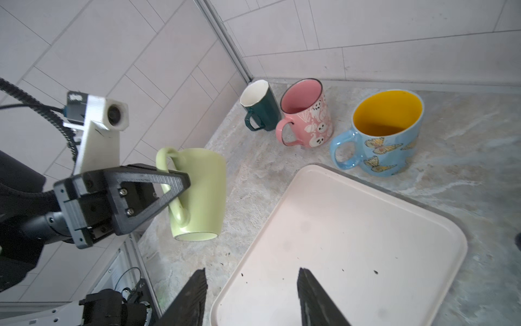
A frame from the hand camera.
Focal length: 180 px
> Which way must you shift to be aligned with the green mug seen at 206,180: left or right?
Left
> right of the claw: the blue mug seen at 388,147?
Yes
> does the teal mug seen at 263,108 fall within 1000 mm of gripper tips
Yes
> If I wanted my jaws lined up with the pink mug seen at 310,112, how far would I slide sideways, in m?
Right by 0.118 m
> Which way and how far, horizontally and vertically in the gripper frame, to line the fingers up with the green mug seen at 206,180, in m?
Left by 0.055 m, down by 0.023 m
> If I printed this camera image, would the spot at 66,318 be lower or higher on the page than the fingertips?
Lower
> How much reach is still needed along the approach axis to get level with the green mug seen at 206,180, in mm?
146 mm
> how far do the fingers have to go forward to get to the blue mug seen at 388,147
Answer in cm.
18.8 cm
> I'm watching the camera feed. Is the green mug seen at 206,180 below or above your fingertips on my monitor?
Above
